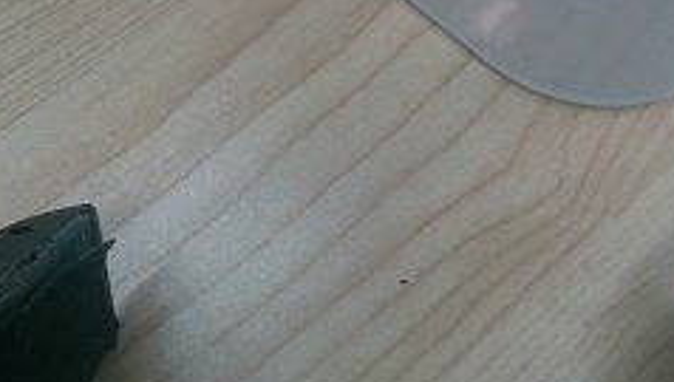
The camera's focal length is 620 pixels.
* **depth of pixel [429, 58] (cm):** 11.8
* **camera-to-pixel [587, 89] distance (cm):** 11.3
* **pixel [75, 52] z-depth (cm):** 12.1
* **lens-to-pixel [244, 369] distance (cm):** 9.2
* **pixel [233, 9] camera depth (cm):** 12.4
